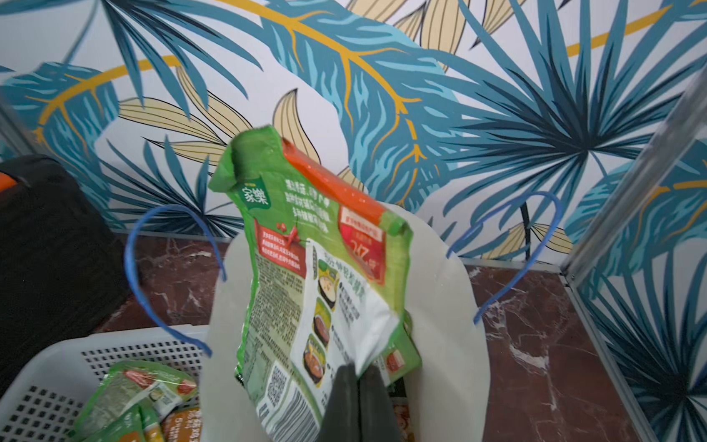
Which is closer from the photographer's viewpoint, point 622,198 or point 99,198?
point 622,198

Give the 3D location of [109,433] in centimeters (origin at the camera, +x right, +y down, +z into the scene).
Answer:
(-33.1, 26.9, 39.0)

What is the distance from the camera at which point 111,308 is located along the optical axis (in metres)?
0.547

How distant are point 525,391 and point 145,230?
89.5cm

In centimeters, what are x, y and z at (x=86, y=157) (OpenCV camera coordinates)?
(-57.5, -12.8, 61.8)

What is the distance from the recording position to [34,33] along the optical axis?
472mm

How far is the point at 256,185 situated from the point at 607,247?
0.735 m

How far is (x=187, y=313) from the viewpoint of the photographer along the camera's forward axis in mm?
562

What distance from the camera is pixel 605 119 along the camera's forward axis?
0.463 meters

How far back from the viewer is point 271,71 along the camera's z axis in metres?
0.472

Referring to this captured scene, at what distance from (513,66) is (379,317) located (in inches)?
19.36

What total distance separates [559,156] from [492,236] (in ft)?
0.670

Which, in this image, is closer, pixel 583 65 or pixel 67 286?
pixel 583 65

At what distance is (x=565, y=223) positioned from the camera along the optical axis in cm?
59.9

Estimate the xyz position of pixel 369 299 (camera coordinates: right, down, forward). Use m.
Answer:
(0.005, 0.023, 0.090)

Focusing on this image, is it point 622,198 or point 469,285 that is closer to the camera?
point 469,285

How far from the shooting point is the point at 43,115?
56.5 cm

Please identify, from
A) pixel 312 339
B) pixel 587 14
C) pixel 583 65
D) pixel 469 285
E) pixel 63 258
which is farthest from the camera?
pixel 63 258

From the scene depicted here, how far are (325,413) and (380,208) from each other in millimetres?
53

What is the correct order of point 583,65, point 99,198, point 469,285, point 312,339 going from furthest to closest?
point 99,198 → point 583,65 → point 469,285 → point 312,339

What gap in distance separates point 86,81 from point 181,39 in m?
0.214

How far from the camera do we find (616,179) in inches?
20.60

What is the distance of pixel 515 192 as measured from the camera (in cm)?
56.7
